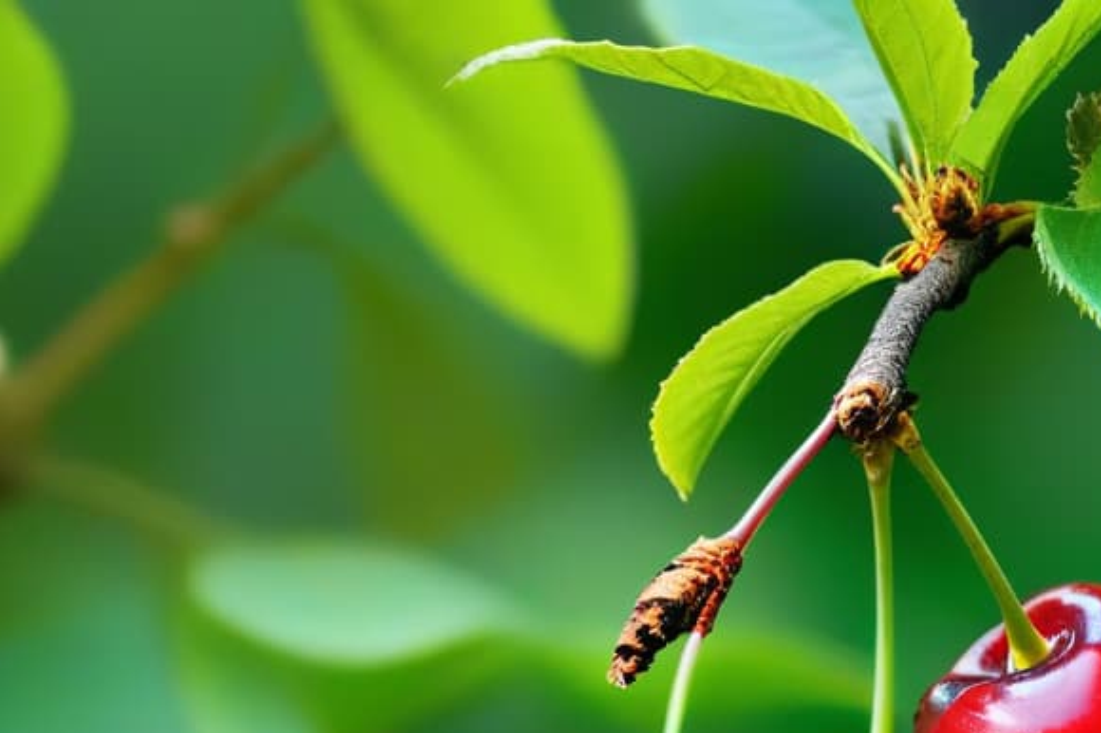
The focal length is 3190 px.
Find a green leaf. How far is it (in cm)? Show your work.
Location: (695, 80)
Endpoints: (469, 61), (896, 173)
Size in the image = sqrt((896 - 469)**2 + (173 - 61)**2) = 441 px
Real size ~ 2.9 cm
Depth = focal length * real size / size in the image = 3190 * 2.9 / 441 = 21.0 cm
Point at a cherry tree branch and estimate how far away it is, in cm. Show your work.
Location: (906, 329)
Endpoints: (839, 432), (991, 226)
Size in the image = sqrt((991 - 839)**2 + (432 - 226)**2) = 256 px
Real size ~ 1.6 cm
Depth = focal length * real size / size in the image = 3190 * 1.6 / 256 = 19.9 cm
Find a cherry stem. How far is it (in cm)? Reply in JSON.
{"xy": [881, 629], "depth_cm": 22.6}
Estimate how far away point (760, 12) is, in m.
0.259
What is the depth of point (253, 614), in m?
0.335
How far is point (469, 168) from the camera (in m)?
0.323
